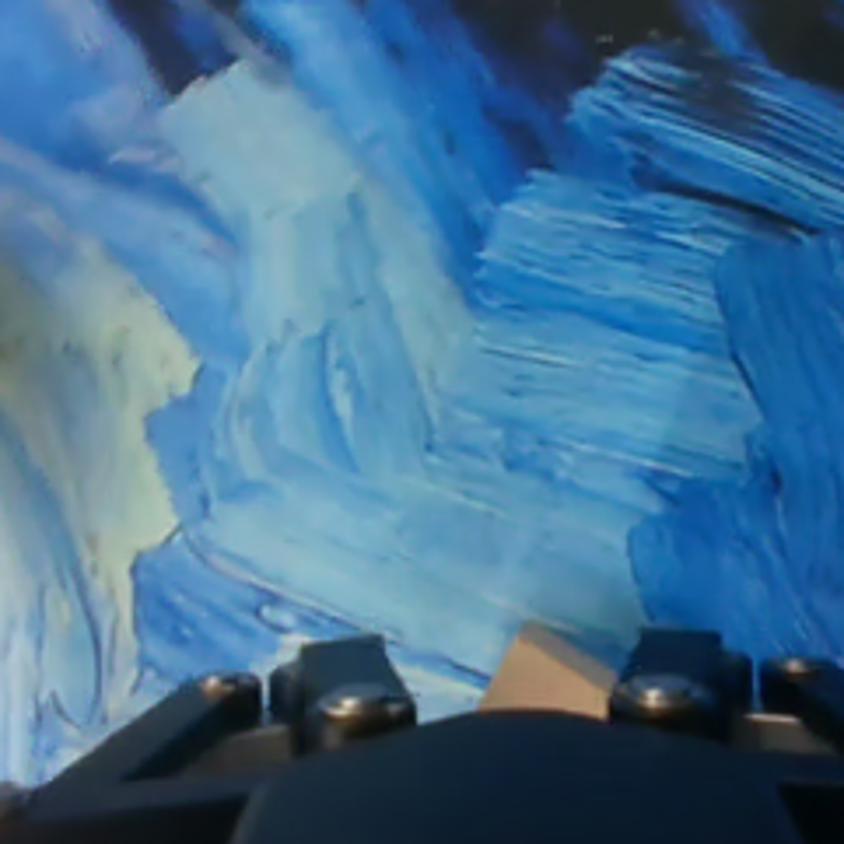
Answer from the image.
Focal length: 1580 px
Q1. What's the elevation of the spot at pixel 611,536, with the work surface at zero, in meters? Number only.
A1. 0.000

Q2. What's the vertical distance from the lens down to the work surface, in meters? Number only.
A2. 0.279

